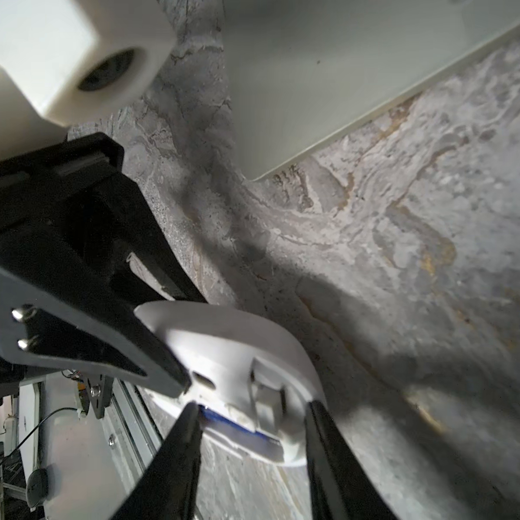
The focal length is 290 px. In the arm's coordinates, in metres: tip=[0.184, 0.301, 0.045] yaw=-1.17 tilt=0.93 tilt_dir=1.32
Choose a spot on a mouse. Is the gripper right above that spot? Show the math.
Mouse: at (234, 350)
Where the gripper would land: (268, 415)
Gap right in the image: about -0.010 m
Gap up in the image: about 0.020 m
Image right, in the arm's axes = (cos(yaw), sin(yaw)) = (cos(-1.17), sin(-1.17)) = (0.390, -0.921)
Image up, in the arm's axes = (-sin(yaw), cos(yaw)) = (0.921, 0.390)
Move = gap right * image right + gap up * image up = -0.010 * (0.390, -0.921) + 0.020 * (0.921, 0.390) = (0.015, 0.017) m
Goal = tip + move = (0.184, 0.301) + (0.015, 0.017) = (0.199, 0.318) m
Distance to move = sqrt(0.015^2 + 0.017^2) = 0.023 m
Lined up (within 0.02 m)? 0.023 >= 0.02, so no
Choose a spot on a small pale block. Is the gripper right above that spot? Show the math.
Small pale block: at (267, 401)
Where the gripper would land: (268, 415)
Gap right in the image: about 0.000 m
Gap up in the image: about 0.004 m
Image right, in the arm's axes = (cos(yaw), sin(yaw)) = (cos(-1.17), sin(-1.17)) = (0.390, -0.921)
Image up, in the arm's axes = (-sin(yaw), cos(yaw)) = (0.921, 0.390)
Move = gap right * image right + gap up * image up = 0.000 * (0.390, -0.921) + 0.004 * (0.921, 0.390) = (0.004, 0.002) m
Goal = tip + move = (0.184, 0.301) + (0.004, 0.002) = (0.188, 0.303) m
Distance to move = sqrt(0.004^2 + 0.002^2) = 0.004 m
Lined up (within 0.02 m)? 0.004 < 0.02, so yes
